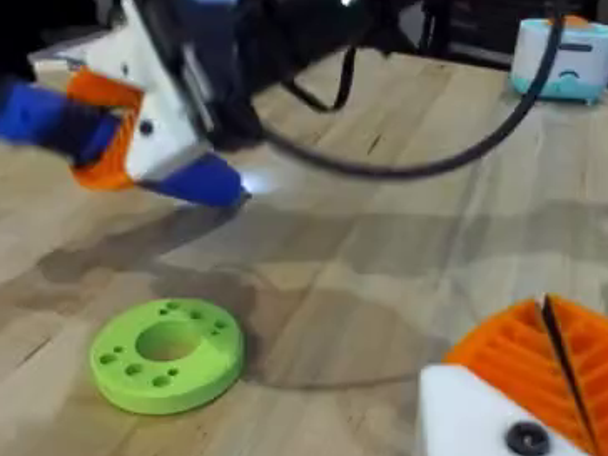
Question: The green disc seen at x=169, y=346 is how far from the camera? In centimetres, please. Leave out the unit.
Answer: 38.8

Question: How much jaw opening does the green disc seen at x=169, y=346 require? In centimetres, please. Leave out the unit.
Answer: 8.6

